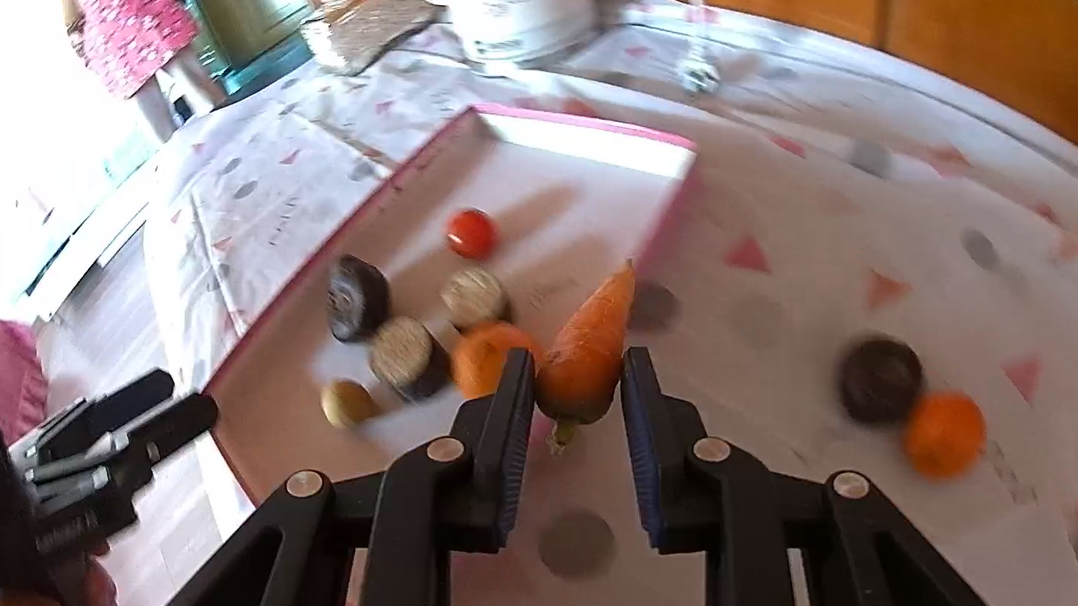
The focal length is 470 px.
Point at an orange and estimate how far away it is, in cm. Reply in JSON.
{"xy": [479, 359], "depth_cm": 18.5}
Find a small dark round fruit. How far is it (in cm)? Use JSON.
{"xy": [879, 372], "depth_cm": 16.4}
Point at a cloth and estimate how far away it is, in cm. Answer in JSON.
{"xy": [862, 195], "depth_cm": 25.0}
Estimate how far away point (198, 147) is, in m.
0.52
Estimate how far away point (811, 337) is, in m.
0.20
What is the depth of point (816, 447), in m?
0.17
